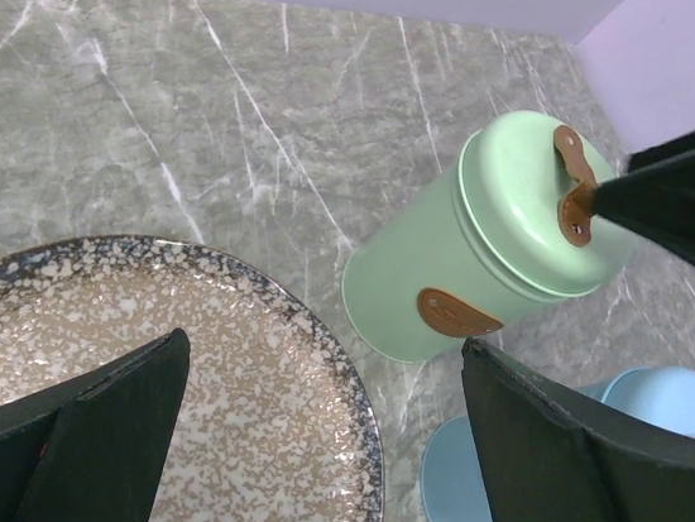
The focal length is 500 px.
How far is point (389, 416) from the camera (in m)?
0.355
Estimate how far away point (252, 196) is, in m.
0.371
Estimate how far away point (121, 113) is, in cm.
34.7
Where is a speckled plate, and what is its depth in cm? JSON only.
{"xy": [271, 492], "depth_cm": 28.9}
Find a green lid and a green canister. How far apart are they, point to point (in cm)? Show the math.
Green lid: pixel (514, 180), depth ≈ 24.7 cm
Green canister: pixel (484, 252), depth ≈ 25.8 cm
Offset in the image plane ≈ 3.7 cm
Depth offset = 25.8 − 24.7 = 1.1 cm
Straight-line distance = √(offset in the image plane² + depth offset²) = √(3.7² + 1.1²) = 3.9 cm
